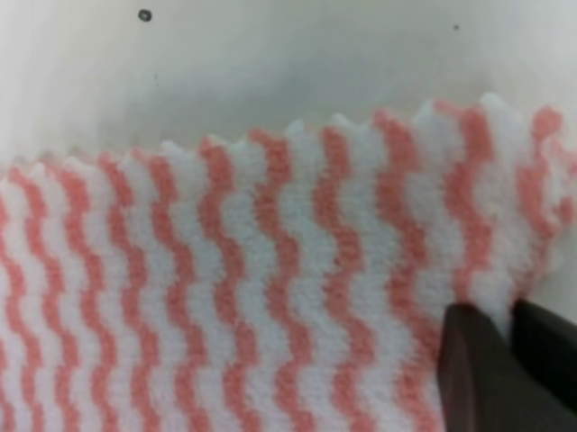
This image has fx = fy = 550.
[request] Give me the range from the camera to the spot at column 68, row 15. Give it in millimetres. Reply in plain English.
[reply] Estimated at 106 mm.
[request] How far apart are the spot at column 231, row 356 and the spot at column 196, row 28 in real space, point to point? Give it in millimetres. Reply in plain English.
[reply] They're about 73 mm apart.
[request] Is the spot at column 252, row 44 nearer the camera than the spot at column 231, row 356 is?
[reply] Yes
[request] If I drew a straight line from the spot at column 68, row 15 to the spot at column 368, row 35, how long would it be? Give it in millimetres. Reply in plain English.
[reply] Just about 58 mm.
